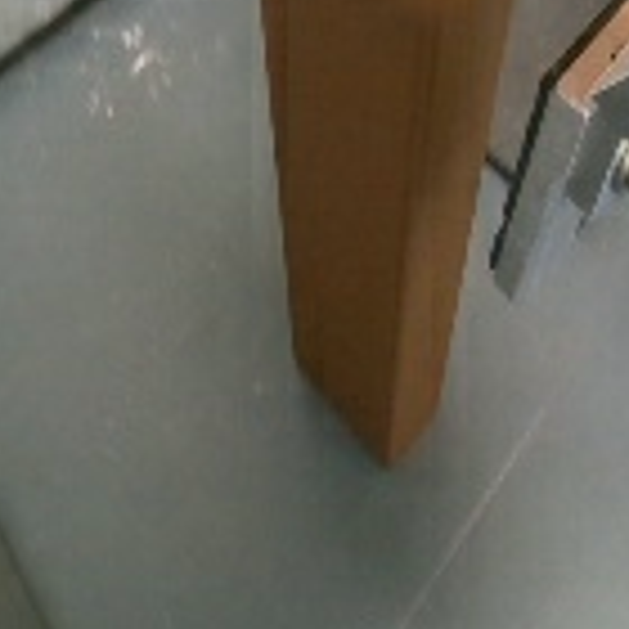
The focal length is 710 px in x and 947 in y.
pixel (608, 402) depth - 24.9 cm
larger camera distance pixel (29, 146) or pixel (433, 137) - pixel (29, 146)
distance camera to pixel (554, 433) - 24.6 cm
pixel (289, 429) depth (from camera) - 25.0 cm
